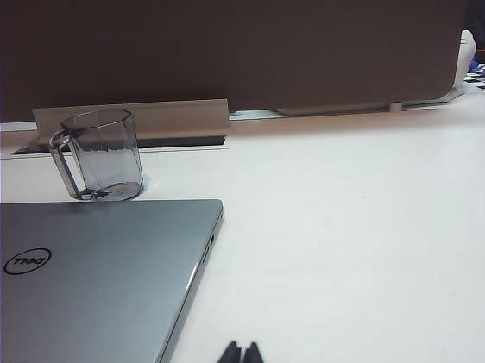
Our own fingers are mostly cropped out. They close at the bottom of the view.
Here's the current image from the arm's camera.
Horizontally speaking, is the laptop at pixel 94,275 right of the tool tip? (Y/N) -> N.
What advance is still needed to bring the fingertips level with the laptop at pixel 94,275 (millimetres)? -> 196 mm.
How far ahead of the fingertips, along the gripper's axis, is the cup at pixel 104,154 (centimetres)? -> 36.3 cm.
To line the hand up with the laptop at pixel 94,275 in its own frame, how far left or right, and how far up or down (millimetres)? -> Left by 158 mm, then down by 150 mm.
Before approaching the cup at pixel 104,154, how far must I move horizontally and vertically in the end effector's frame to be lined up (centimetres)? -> Left by 20.7 cm, then down by 11.1 cm.
